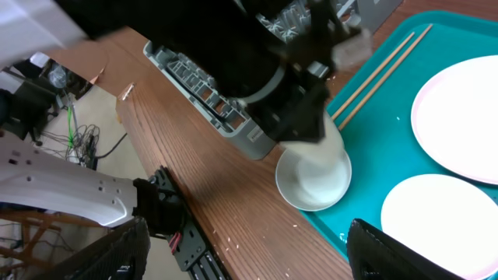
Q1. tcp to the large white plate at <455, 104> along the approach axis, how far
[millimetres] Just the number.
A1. 285

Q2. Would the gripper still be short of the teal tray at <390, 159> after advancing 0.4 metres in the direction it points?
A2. no

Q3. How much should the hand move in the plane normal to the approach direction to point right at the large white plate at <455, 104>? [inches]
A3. right 12.0, then down 1.4

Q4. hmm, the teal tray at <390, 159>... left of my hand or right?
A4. right

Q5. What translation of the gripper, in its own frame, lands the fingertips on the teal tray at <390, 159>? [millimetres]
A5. right 219, then down 118, then forward 269

